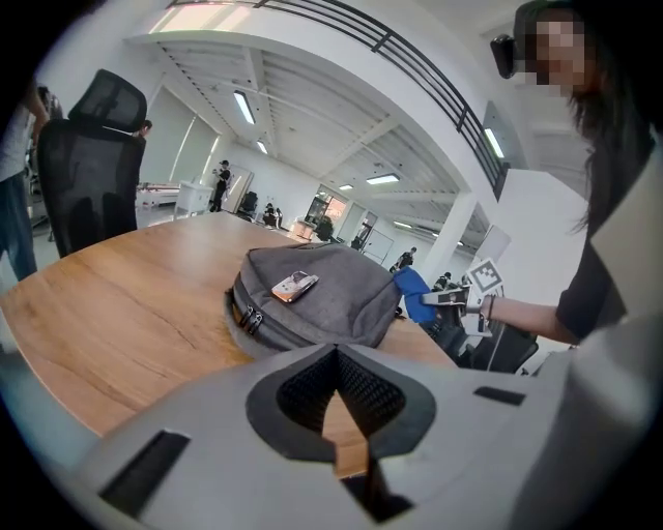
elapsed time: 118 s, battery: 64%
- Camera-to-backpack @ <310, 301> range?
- The camera is separated from the backpack @ <310, 301> by 0.23 m.
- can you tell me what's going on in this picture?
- a gripper camera looks across a wooden table at a grey backpack with a small item on top, while a person on the right reaches in with another gripper device in a big white room.
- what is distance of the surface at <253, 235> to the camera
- The surface at <253, 235> lies at roughly 0.67 m from the camera.
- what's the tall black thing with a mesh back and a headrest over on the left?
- an office chair
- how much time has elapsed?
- 118 seconds have elapsed.
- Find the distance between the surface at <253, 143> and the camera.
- The z-distance from the camera to the surface at <253, 143> is 4.02 m.
